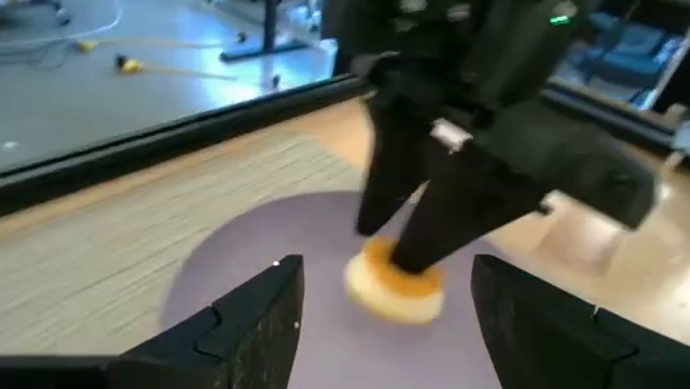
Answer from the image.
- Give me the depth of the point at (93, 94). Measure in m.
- Depth: 2.172 metres.
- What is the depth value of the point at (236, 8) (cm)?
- 383.4 centimetres from the camera.
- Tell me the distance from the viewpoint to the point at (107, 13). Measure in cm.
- Estimated at 317.6 centimetres.
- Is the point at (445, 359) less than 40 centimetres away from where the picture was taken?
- Yes.
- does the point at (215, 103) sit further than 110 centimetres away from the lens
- Yes.
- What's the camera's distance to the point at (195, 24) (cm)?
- Close to 332.7 centimetres.
